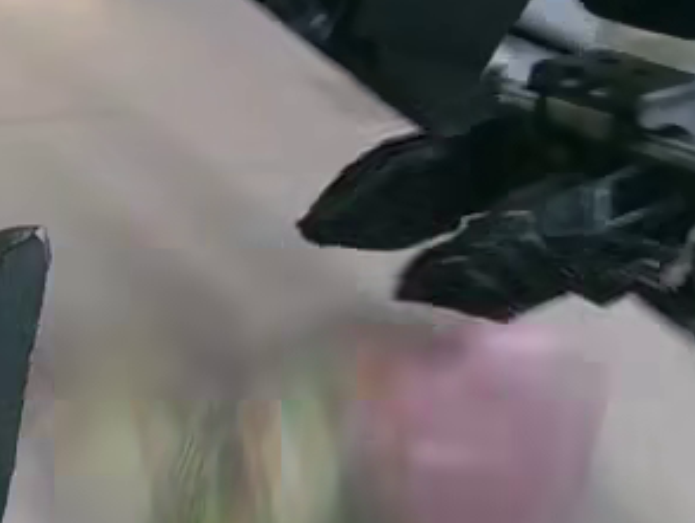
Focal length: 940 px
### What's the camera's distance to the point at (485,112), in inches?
10.7 inches

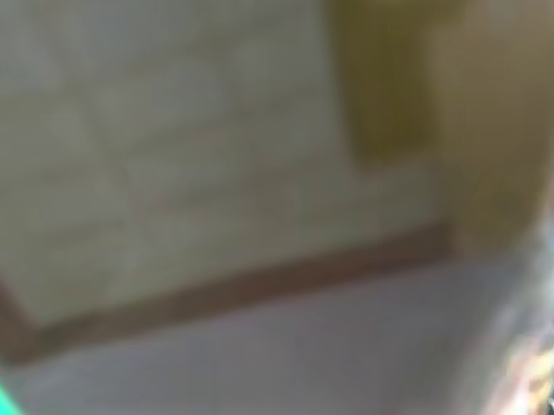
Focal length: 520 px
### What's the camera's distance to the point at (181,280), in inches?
2.0 inches

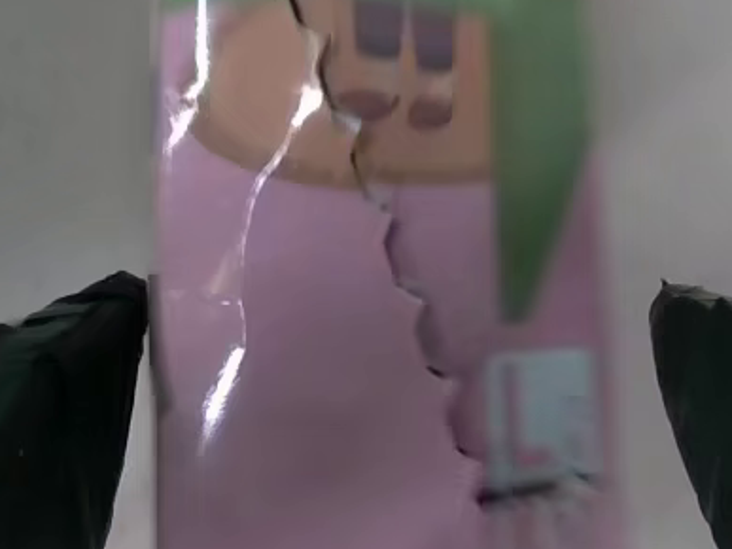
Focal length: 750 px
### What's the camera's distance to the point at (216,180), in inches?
3.2 inches

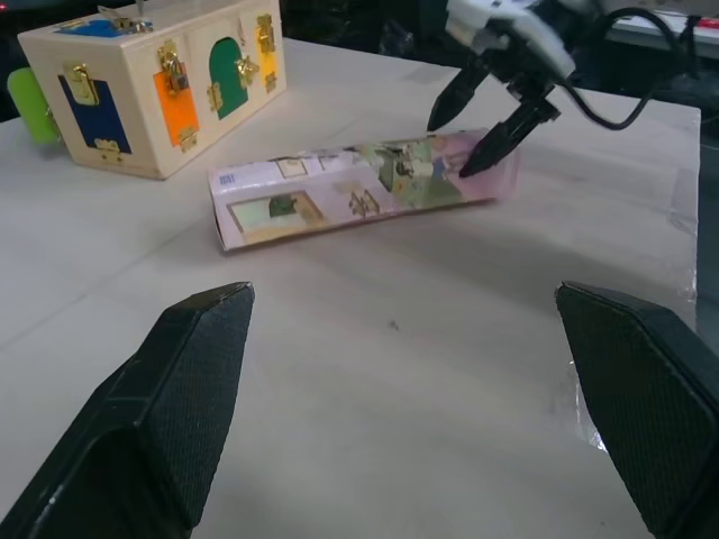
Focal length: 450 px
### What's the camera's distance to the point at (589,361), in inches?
3.4 inches

